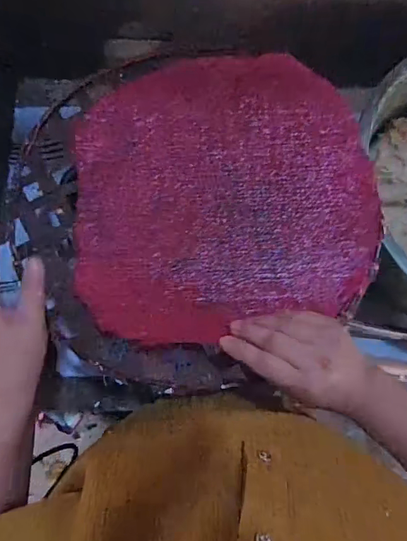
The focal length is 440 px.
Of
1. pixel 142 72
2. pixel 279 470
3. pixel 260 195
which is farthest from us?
pixel 142 72

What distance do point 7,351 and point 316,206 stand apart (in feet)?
1.07

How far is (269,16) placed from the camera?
684mm

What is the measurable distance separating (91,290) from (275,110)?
0.29 meters

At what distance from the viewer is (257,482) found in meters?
0.28

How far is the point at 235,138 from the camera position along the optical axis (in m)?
0.49

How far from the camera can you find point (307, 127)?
48.9 cm

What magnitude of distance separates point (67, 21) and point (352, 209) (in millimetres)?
461

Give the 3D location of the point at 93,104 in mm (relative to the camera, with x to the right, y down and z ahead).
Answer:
(-123, -186, 496)

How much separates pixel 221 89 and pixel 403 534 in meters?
0.45

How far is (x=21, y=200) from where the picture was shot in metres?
0.47

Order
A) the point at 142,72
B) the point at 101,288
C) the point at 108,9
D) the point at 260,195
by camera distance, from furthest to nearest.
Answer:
the point at 108,9 → the point at 142,72 → the point at 260,195 → the point at 101,288

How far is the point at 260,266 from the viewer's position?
44.3cm

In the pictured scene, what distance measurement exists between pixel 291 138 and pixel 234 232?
0.421 ft

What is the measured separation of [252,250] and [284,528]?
0.26m

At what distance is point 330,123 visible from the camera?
0.49 metres

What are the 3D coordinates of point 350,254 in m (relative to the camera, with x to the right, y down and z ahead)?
(0.149, -0.016, 0.440)

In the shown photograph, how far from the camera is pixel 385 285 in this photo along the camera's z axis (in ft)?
2.04

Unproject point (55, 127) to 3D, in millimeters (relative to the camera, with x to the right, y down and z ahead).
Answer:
(-162, -156, 485)

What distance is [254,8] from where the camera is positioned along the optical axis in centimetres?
68.3

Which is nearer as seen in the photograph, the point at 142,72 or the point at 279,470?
the point at 279,470

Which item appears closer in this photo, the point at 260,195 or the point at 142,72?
the point at 260,195

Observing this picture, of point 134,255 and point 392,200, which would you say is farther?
point 392,200
